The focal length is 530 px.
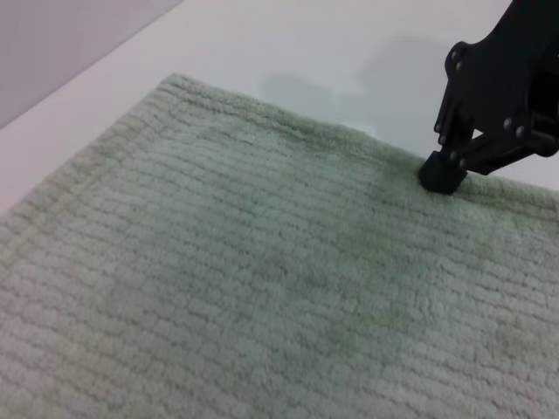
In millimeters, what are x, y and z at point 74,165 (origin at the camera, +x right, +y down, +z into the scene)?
(-114, -27, 308)

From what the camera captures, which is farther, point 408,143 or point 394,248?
point 408,143

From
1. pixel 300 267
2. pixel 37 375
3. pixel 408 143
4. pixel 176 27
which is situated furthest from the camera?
pixel 176 27

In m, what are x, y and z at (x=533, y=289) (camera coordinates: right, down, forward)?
(0.132, 0.040, 0.273)

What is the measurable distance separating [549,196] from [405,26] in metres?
0.219

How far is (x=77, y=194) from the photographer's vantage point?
0.299 meters

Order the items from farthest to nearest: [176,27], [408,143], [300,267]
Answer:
[176,27] > [408,143] > [300,267]

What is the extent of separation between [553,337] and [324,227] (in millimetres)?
123

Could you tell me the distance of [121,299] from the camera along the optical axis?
0.840ft

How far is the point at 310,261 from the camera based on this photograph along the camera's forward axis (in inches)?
10.93

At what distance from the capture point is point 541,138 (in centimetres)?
24.9

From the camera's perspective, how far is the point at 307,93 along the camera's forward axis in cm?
38.9

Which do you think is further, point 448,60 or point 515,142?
point 448,60

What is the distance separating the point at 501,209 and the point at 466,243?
3.7 centimetres

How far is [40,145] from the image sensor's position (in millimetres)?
339

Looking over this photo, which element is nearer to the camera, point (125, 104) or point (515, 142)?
point (515, 142)

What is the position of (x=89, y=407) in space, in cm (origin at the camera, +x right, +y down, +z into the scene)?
(-7.6, 8.1, 22.1)

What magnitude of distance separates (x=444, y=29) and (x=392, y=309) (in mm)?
300

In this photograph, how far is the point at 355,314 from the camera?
0.845 ft

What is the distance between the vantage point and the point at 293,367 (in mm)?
238

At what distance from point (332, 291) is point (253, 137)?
0.409ft

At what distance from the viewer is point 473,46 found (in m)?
0.281

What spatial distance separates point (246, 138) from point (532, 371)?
20.6cm
